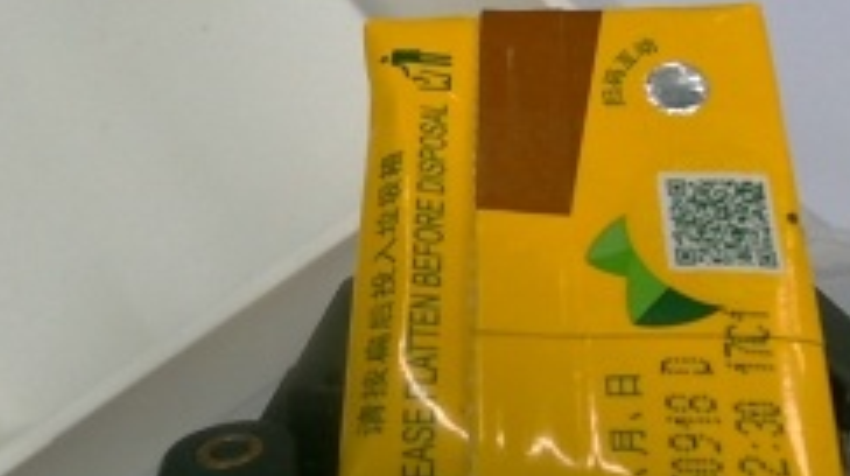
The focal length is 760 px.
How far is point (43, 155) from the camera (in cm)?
25.3
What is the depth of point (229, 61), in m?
0.262
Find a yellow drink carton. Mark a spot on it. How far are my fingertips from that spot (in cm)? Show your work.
Where the fingertips would meet: pixel (586, 341), depth ≈ 11.2 cm
Yellow drink carton: pixel (575, 386), depth ≈ 7.2 cm
Forward = object depth − fingertip depth = 7.2 − 11.2 = -4.0 cm
Right of the fingertips ≈ -0.4 cm
Down from the fingertips ≈ 0.2 cm
Straight-line distance = √(forward² + right² + down²) = √((-4.0)² + (-0.4)² + 0.2²) = 4.0 cm
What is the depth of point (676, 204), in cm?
7.9
